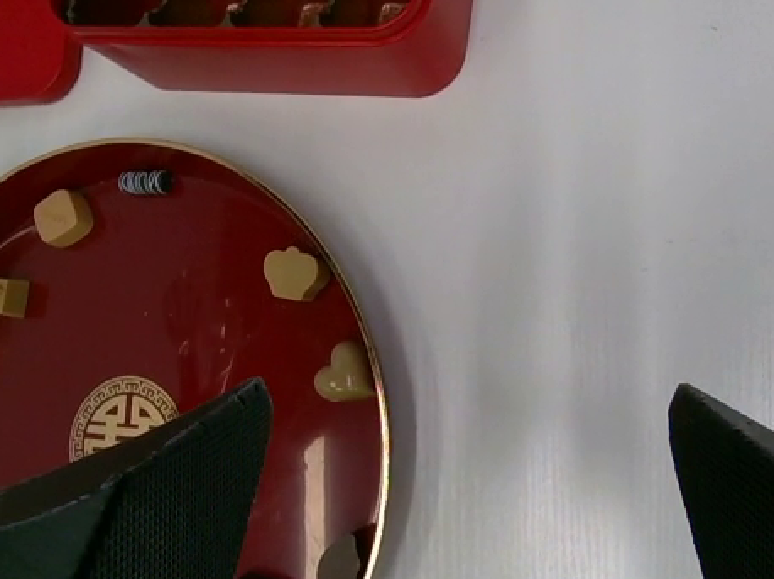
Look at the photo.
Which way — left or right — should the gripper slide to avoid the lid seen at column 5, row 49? right
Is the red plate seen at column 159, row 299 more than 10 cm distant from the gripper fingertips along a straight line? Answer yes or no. Yes.
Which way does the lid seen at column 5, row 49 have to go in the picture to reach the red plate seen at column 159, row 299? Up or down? down
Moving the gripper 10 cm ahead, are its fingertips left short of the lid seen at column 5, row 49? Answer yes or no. Yes.
